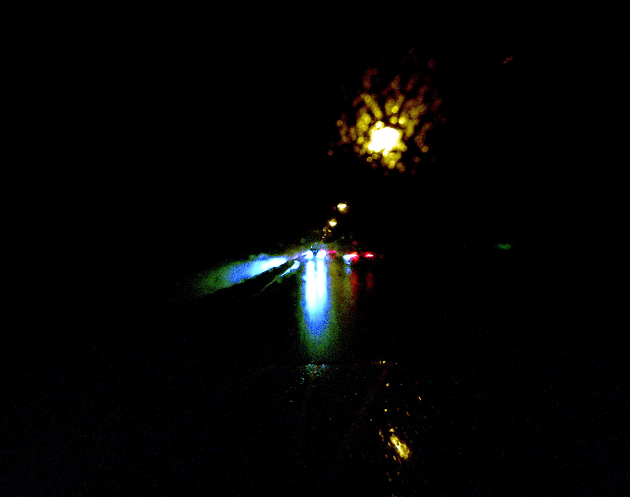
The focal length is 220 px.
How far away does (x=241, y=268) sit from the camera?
397 inches

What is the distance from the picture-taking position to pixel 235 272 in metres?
9.06

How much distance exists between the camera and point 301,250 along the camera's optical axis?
46.3m

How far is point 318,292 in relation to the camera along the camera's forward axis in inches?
335

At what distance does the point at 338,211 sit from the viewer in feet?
68.6

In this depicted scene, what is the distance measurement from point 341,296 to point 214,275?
14.3 feet

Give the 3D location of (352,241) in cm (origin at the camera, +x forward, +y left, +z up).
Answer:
(4340, -716, 184)

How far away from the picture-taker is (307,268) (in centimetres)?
1860

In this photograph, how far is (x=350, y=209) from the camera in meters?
19.7

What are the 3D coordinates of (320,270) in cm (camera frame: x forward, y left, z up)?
(1670, -36, -146)

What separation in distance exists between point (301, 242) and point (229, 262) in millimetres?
38681

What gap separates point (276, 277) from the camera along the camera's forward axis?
12.3m

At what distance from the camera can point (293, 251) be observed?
31871mm

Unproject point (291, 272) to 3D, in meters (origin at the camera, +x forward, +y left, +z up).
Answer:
(15.81, 1.75, -1.55)

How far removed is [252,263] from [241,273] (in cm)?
154

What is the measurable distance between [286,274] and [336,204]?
269 inches

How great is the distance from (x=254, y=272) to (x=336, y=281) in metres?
4.38
